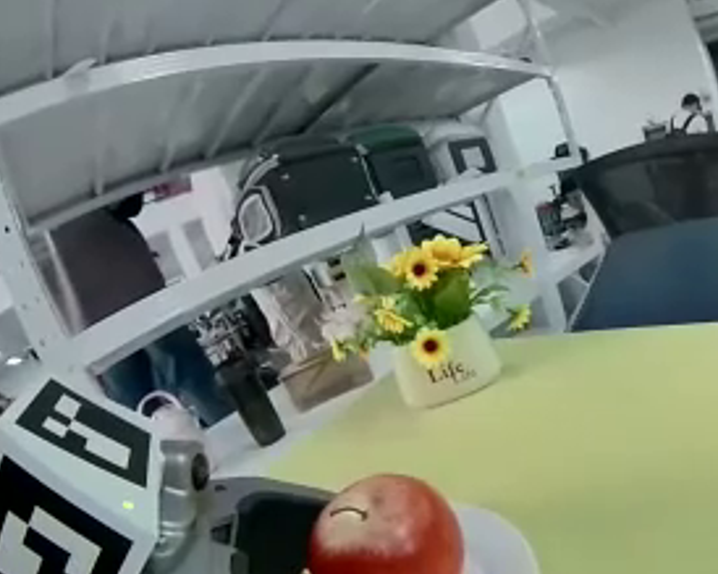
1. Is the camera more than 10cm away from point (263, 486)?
yes
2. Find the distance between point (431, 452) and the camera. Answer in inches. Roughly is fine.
around 13in
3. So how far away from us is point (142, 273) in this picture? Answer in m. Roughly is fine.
around 1.33m
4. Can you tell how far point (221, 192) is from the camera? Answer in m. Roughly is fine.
around 1.71m
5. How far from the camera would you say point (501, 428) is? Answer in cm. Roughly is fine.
around 31cm
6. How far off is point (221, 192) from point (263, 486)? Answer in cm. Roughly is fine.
around 166cm
